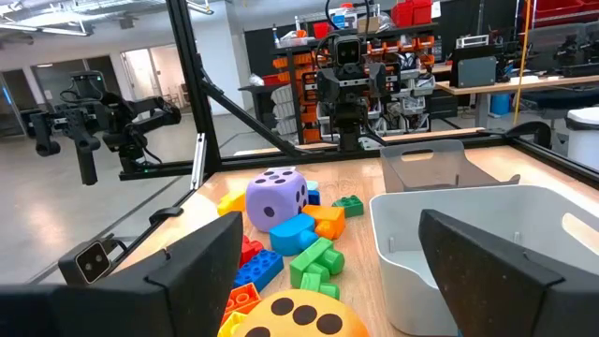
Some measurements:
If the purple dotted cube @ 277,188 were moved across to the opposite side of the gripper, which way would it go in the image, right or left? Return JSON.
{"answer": "right"}

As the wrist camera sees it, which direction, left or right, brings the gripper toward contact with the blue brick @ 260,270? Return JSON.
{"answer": "left"}

